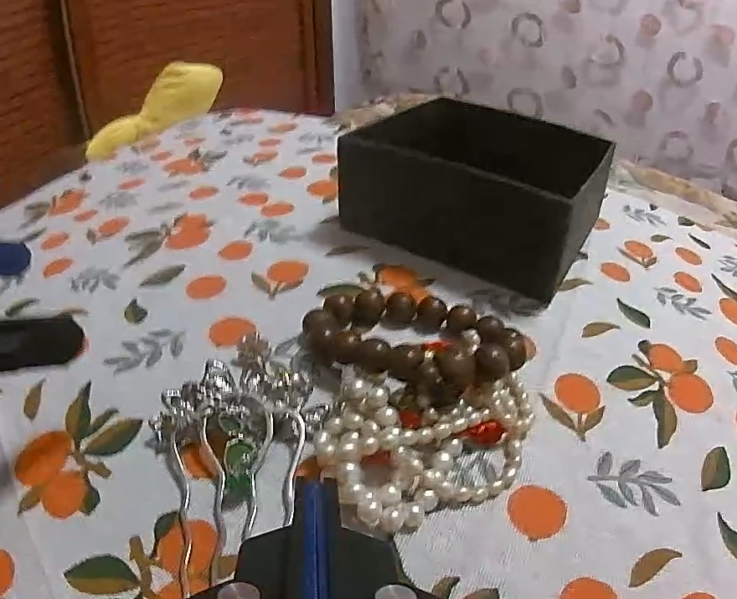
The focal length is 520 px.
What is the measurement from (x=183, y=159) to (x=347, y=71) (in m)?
2.114

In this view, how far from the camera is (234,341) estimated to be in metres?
0.219

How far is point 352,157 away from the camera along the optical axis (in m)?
0.268

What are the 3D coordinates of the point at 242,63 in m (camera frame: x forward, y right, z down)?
(1.117, -0.283, -0.572)

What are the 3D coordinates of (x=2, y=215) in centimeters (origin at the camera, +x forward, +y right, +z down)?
(34.2, -29.4, -7.9)

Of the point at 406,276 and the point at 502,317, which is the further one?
the point at 406,276

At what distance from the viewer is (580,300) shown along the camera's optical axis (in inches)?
9.89

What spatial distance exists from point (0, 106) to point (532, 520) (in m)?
0.937

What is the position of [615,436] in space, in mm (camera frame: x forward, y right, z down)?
(181, 98, 50)

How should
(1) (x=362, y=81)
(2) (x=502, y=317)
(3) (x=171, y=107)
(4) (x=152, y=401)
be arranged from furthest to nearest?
(1) (x=362, y=81), (3) (x=171, y=107), (2) (x=502, y=317), (4) (x=152, y=401)

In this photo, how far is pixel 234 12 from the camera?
3.392 feet

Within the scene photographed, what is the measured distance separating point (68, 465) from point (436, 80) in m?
2.280

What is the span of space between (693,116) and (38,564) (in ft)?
7.315

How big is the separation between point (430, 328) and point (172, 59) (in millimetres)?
969

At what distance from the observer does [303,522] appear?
96 mm

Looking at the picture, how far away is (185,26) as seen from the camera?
929 mm

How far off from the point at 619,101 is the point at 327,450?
2113 millimetres

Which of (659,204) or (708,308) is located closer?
(708,308)

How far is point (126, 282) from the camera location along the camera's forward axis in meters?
0.256

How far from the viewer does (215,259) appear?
27.4 cm

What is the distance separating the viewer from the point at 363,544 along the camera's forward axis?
9.2cm

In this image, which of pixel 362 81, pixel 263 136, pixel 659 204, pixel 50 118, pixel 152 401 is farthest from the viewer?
pixel 362 81

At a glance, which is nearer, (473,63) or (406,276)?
(406,276)
